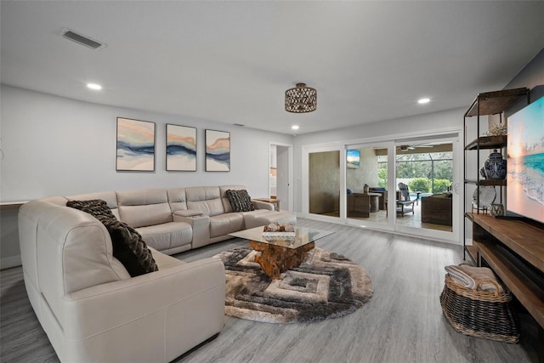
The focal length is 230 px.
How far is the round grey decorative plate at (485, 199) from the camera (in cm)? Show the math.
Edges: (472, 197), (496, 197)
Actual size ≈ 29.8 cm
Apparent size = 496 - 472 = 24 px
Depth = focal length * actual size / apparent size = 230 * 29.8 / 24 = 285.6 cm
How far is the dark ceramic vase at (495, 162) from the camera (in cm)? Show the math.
Edges: (494, 149), (494, 179)
Actual size ≈ 32.8 cm
Apparent size = 179 - 149 = 30 px
Depth = focal length * actual size / apparent size = 230 * 32.8 / 30 = 251.5 cm
